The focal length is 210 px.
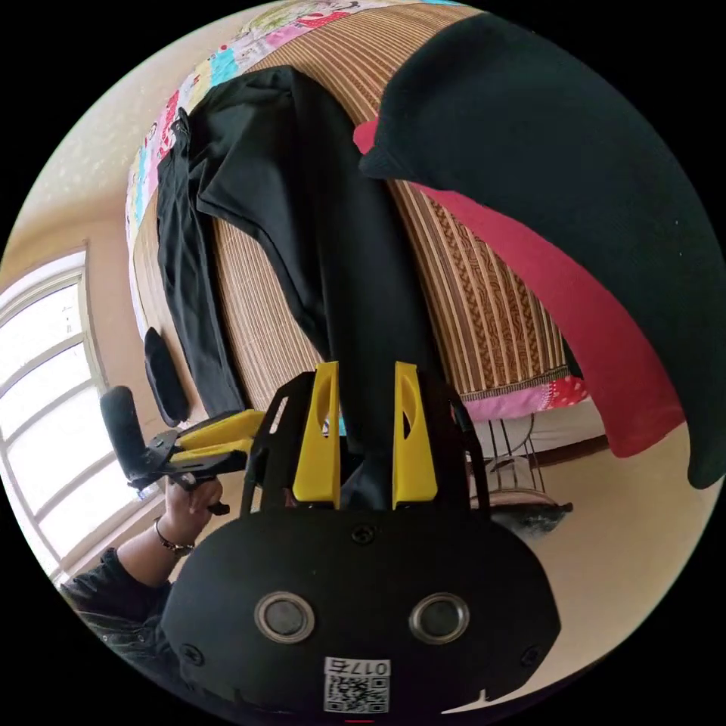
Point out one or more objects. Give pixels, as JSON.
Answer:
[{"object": "black garment", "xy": [566, 188]}, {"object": "pants", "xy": [333, 227]}]

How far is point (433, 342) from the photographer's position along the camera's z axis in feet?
0.64

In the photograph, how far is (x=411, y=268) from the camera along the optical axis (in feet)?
0.58

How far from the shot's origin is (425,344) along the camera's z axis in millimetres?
192

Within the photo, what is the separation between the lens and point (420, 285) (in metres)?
0.18

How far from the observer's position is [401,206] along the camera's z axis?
159 mm

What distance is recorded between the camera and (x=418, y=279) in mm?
182

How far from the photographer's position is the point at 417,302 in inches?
7.21
